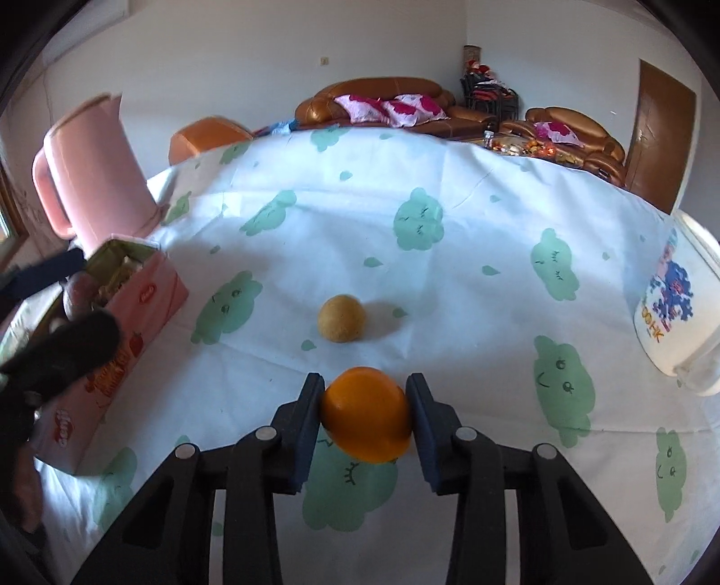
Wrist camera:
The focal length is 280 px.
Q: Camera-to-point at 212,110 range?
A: 1.57 metres
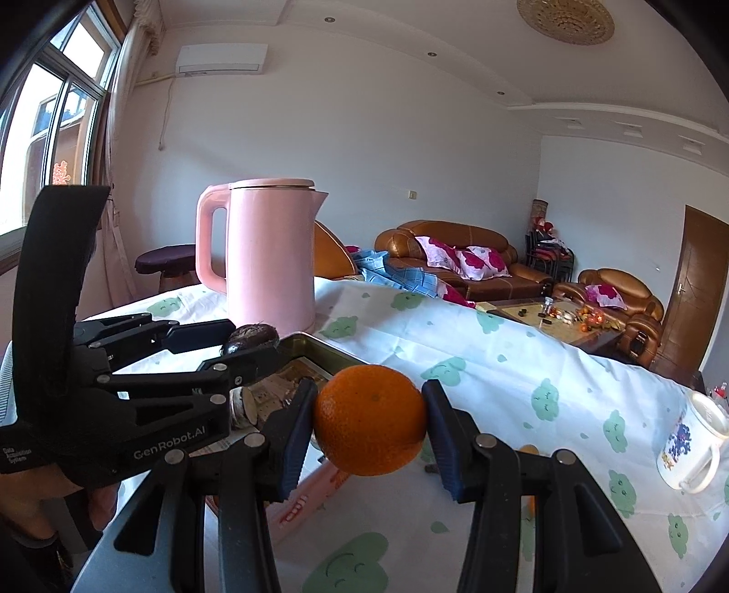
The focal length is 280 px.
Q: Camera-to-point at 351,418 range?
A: 0.09 metres
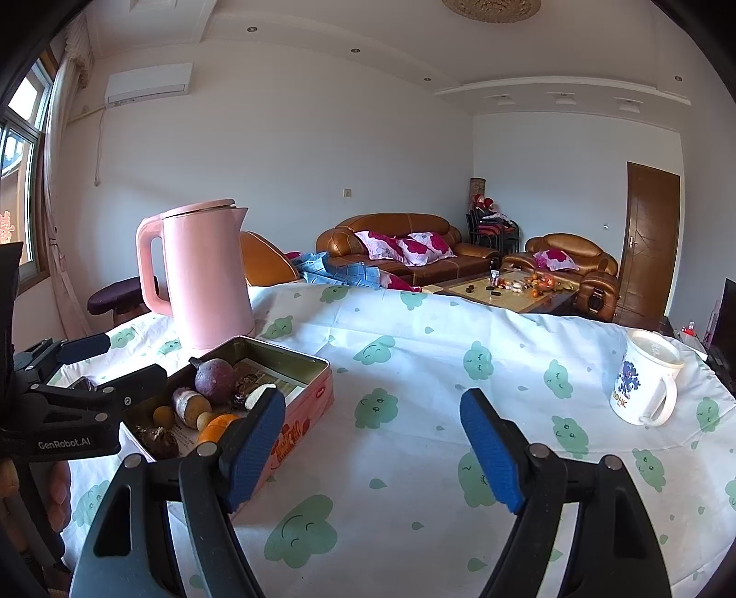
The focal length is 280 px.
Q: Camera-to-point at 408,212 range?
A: 3.43 metres
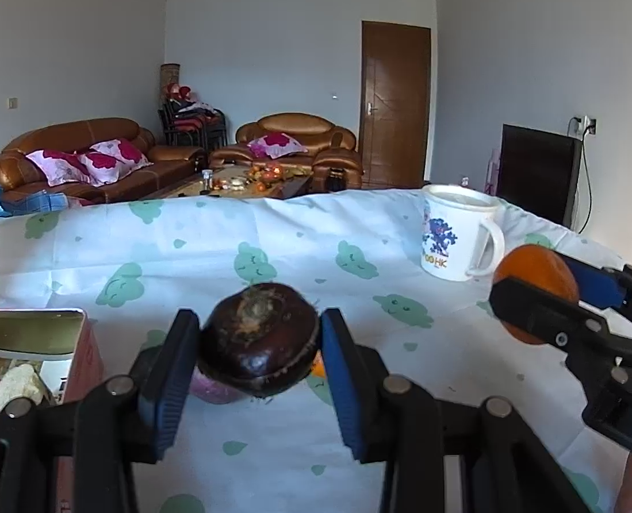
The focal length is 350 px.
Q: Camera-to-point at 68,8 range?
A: 2.00 metres
